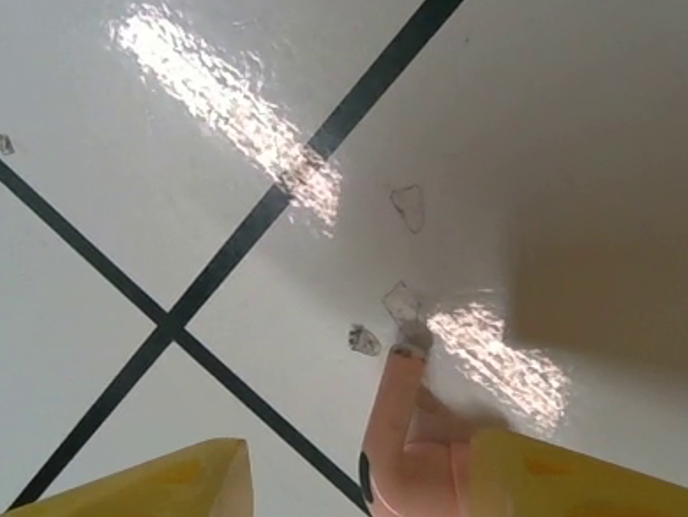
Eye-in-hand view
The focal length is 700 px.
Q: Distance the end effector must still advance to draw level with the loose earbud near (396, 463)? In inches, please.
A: 0.5 in along the approach axis.
